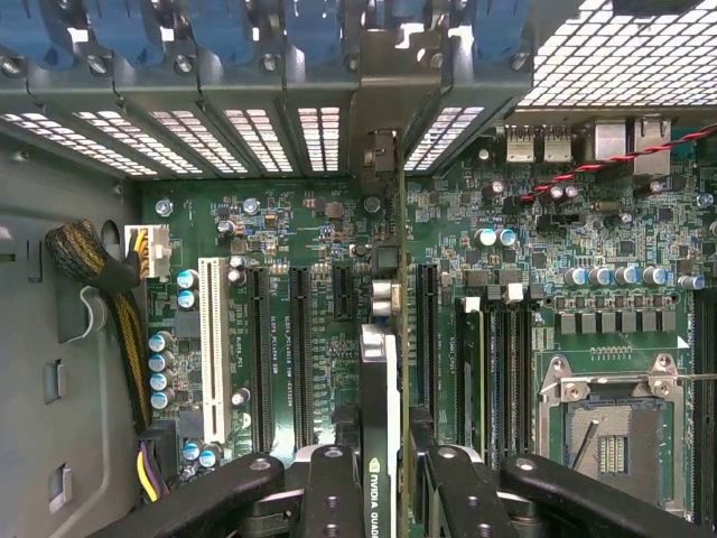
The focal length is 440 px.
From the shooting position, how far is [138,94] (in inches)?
4.27

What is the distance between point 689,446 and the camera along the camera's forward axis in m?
0.23

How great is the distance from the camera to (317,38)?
0.317 feet

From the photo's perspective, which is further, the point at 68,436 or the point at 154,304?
the point at 154,304

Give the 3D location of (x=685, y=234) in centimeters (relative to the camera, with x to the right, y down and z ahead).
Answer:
(16.9, -2.0, 22.5)

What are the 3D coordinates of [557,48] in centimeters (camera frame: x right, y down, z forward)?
(6.1, -6.9, 13.3)

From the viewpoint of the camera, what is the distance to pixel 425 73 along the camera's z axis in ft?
0.36

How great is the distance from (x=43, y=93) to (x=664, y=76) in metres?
0.19

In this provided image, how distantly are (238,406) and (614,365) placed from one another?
7.53 inches

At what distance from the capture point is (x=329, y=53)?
0.10 metres

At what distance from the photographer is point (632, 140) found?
0.636ft

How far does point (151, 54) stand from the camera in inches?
3.94

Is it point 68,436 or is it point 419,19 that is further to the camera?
point 68,436

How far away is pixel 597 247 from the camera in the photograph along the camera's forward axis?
0.731ft

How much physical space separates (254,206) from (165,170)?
43mm

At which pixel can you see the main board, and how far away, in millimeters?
[627, 223], 223 millimeters

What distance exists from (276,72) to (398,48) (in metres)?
0.03

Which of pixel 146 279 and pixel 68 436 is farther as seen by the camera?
pixel 146 279

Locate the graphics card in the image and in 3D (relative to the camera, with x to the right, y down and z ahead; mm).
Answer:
[380, 427], at (7, 45, 128)
